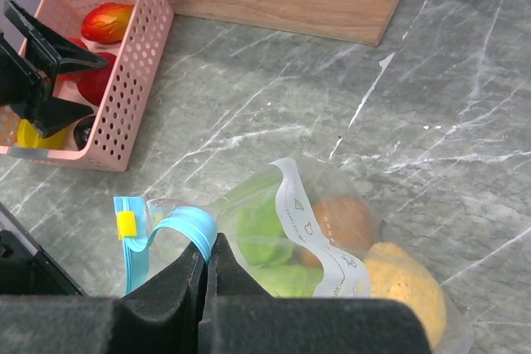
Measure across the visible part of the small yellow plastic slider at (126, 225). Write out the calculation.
Real span: about 1.5 cm
Edge pixels: (124, 211), (128, 237)
Span in pixels = sqrt((128 - 124)^2 + (237 - 211)^2) = 26 px
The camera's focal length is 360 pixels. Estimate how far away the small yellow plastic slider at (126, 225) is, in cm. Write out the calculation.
Depth = focal length * real span / span in pixels = 360 * 1.5 / 26 = 20.8 cm
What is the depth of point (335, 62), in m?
0.42
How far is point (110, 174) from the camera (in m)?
0.50
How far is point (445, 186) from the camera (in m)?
0.33
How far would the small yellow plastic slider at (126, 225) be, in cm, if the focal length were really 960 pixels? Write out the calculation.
Depth = focal length * real span / span in pixels = 960 * 1.5 / 26 = 55.4 cm
